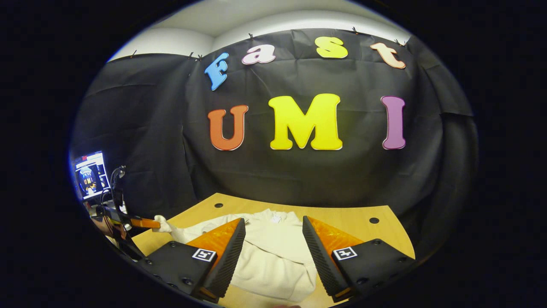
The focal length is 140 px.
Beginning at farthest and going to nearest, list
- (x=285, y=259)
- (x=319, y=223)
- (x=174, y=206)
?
(x=174, y=206)
(x=285, y=259)
(x=319, y=223)

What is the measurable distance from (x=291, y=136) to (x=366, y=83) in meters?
0.56

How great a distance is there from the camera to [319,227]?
118 millimetres

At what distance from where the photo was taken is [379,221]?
1.482 feet

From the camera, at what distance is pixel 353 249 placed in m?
0.06

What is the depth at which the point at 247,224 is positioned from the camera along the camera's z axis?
1.733 feet

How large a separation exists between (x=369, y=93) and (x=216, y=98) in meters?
0.95

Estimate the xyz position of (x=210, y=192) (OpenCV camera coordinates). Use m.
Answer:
(-0.508, 0.308, 0.964)

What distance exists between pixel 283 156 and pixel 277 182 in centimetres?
17.9

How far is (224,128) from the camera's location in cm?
81.3

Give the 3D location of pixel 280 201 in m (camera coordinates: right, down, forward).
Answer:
(0.036, 0.302, 0.793)

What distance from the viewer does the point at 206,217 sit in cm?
58.4

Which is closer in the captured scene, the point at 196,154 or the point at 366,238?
the point at 366,238

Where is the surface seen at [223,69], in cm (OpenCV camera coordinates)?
(-36.6, -71.6, 73.5)

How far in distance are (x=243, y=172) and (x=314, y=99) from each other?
63.3 centimetres

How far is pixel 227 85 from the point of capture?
2.485 feet

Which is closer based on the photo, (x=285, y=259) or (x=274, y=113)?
(x=285, y=259)

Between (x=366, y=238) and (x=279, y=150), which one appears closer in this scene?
(x=366, y=238)

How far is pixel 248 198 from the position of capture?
860 mm

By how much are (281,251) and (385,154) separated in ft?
2.30

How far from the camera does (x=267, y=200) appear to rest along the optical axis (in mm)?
819

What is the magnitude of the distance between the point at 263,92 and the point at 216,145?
19.32 inches

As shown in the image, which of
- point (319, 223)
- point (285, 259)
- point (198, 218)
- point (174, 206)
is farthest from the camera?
point (174, 206)
